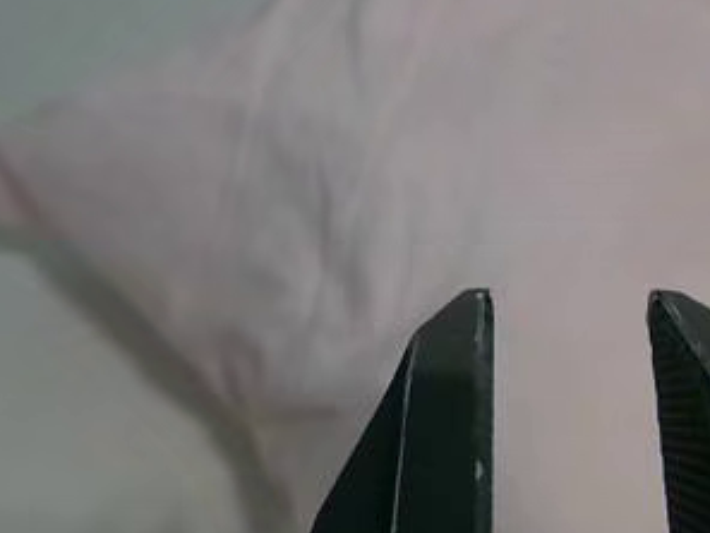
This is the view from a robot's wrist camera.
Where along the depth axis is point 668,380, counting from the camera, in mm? The depth is 105mm.
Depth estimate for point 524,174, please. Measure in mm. Close to 324mm.
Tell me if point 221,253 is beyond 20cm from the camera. yes
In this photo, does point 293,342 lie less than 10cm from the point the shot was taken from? no
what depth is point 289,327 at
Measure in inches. The camera is 12.8in from point 289,327.
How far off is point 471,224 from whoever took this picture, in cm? I'd say 31.7cm.
